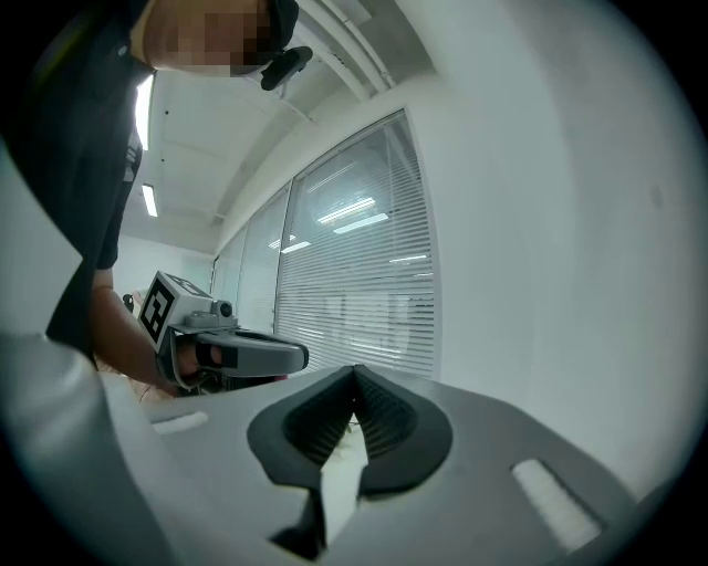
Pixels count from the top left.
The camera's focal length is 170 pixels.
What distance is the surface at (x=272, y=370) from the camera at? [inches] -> The camera sees the surface at (x=272, y=370) at a depth of 5.2 in.
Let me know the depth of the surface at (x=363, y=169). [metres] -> The z-distance from the camera to the surface at (x=363, y=169) is 0.916 m.
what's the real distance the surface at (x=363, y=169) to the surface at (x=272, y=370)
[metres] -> As the crow flies, the surface at (x=363, y=169) to the surface at (x=272, y=370) is 1.104 m.
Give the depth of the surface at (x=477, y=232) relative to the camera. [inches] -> The surface at (x=477, y=232) lies at roughly 20.1 in from the camera.
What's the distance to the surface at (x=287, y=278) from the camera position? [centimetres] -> From the lens, the surface at (x=287, y=278) is about 124.1 cm away.
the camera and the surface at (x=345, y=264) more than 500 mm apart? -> Yes.
